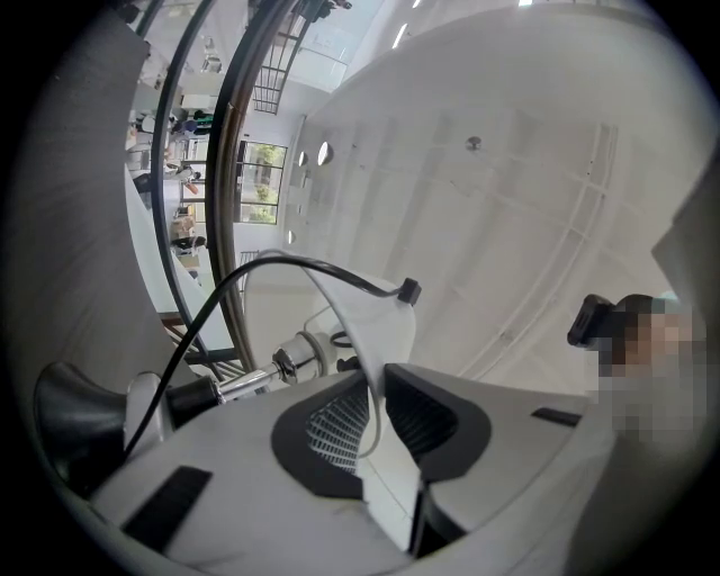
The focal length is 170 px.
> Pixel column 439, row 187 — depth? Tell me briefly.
Somewhere near 2.46 m.
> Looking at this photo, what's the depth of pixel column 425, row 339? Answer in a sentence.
The camera is 3.05 m from pixel column 425, row 339.
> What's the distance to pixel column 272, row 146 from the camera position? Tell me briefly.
Estimated at 4.30 m.
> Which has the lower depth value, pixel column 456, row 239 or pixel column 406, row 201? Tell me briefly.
pixel column 456, row 239
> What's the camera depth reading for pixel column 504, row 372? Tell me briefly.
Roughly 1.78 m from the viewpoint.
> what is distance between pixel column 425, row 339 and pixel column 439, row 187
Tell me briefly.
~2.72 m
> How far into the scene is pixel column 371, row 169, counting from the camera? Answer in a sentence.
Pixel column 371, row 169 sits about 3.51 m away.
